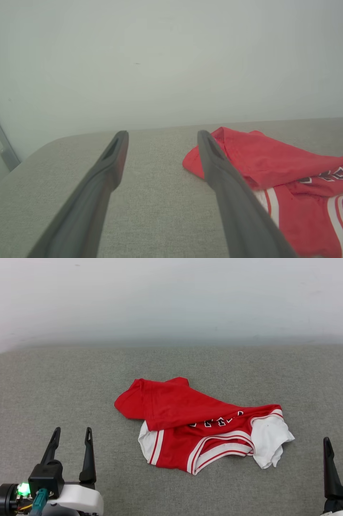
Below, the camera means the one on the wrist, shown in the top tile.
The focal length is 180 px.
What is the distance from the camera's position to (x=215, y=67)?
0.576 m

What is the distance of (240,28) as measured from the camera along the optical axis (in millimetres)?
525

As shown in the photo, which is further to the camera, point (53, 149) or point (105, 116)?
point (105, 116)

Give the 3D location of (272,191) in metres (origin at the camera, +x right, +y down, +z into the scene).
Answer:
(0.131, 0.082, 0.229)

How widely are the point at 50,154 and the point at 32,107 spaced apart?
0.355 metres

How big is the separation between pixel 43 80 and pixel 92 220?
715mm

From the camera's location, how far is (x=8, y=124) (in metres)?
0.688

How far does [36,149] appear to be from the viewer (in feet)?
2.443

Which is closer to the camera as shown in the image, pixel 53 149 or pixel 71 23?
pixel 53 149

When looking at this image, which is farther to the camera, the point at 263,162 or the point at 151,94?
the point at 151,94

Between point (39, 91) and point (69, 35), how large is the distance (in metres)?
0.241

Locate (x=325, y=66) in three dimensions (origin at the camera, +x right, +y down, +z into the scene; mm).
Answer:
(521, -212, 574)

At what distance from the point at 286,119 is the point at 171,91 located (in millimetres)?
449

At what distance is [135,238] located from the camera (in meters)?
0.223

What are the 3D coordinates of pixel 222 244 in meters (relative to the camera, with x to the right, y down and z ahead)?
(0.061, 0.137, 0.210)

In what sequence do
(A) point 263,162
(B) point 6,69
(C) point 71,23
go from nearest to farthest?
(A) point 263,162
(C) point 71,23
(B) point 6,69

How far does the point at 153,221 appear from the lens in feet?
0.788

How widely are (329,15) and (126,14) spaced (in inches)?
24.57

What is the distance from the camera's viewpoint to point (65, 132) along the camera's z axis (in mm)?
700

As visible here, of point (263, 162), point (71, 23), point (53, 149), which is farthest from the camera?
point (71, 23)

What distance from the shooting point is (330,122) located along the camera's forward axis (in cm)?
44.7

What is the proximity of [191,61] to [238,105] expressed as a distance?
23.4 cm

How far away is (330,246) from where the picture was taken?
0.606ft
